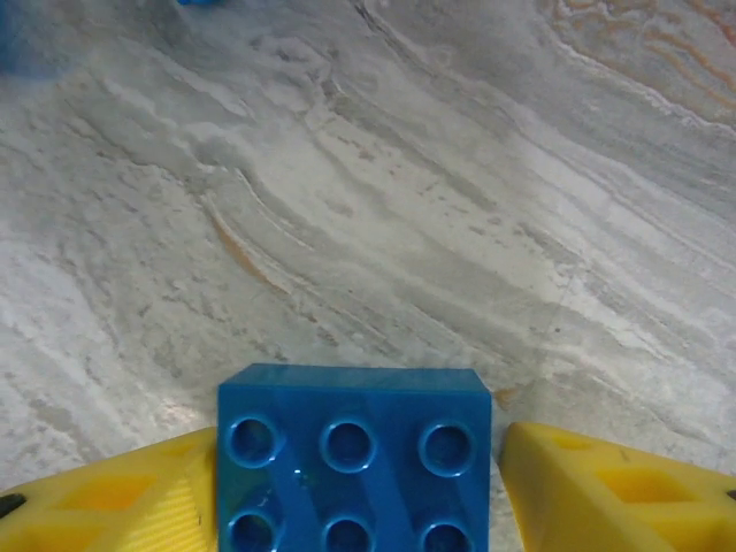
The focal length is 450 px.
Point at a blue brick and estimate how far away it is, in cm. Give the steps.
Pixel: (340, 459)
Edge pixels: (217, 458), (489, 458)
Size in pixels = 489 - 217 = 272 px
Actual size: about 4.6 cm
Distance from the camera = focal length * actual size / size in pixels = 450 * 4.6 / 272 = 7.6 cm
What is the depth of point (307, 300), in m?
0.096
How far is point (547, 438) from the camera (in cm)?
8.1
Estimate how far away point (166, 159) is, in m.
0.098
